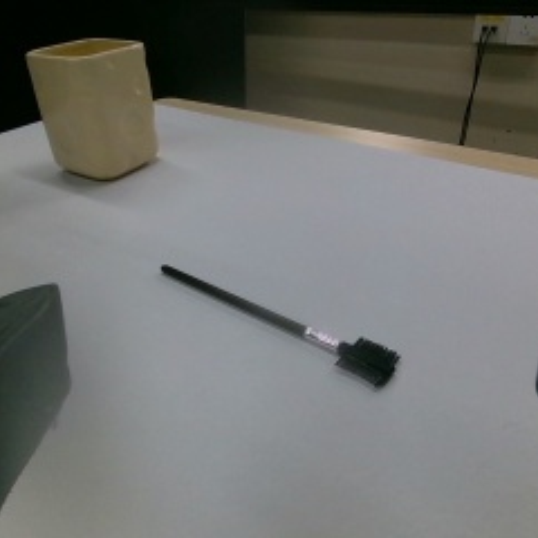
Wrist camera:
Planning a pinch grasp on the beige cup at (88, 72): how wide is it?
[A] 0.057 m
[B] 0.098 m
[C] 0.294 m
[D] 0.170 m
[B] 0.098 m
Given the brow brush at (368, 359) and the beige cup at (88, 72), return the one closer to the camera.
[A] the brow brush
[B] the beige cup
[A] the brow brush
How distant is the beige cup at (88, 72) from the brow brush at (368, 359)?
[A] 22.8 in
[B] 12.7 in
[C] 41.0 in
[B] 12.7 in
